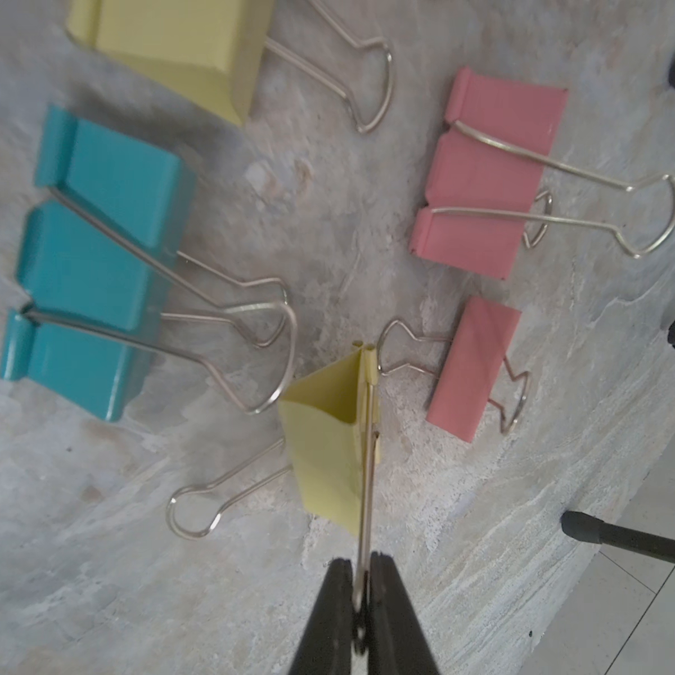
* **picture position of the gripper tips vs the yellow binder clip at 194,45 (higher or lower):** Lower.
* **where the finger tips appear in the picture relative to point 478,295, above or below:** Below.
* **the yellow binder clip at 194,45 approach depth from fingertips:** 0.016 m.
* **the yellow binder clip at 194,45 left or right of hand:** Left.
